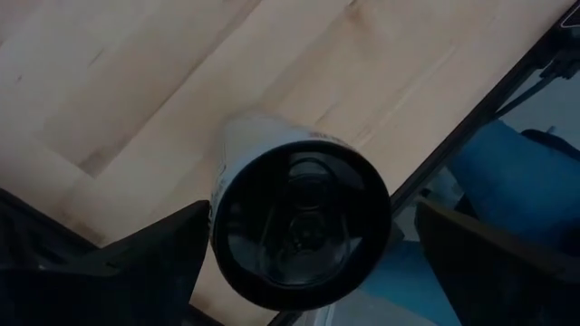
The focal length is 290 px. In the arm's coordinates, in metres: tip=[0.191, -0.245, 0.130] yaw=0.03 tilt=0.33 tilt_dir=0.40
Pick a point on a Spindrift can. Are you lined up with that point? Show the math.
Spindrift can: pixel (301, 204)
Spot straight below the gripper: (318, 216)
Error right in the image ≈ -0.011 m
Error up in the image ≈ 0.010 m
Image right, in the arm's axes = (cos(yaw), sin(yaw)) = (cos(0.03), sin(0.03)) = (1.000, 0.030)
Image up, in the arm's axes = (-sin(yaw), cos(yaw)) = (-0.030, 1.000)
Move = error right · image right + error up · image up = -0.011 · (1.000, 0.030) + 0.010 · (-0.030, 1.000) = (-0.011, 0.010) m
Goal = tip + move = (0.191, -0.245) + (-0.011, 0.010) = (0.180, -0.235) m
Distance to move = √((-0.011)² + 0.010²) = 0.015 m
Lined up (within 0.02 m)? 0.015 < 0.02, so yes
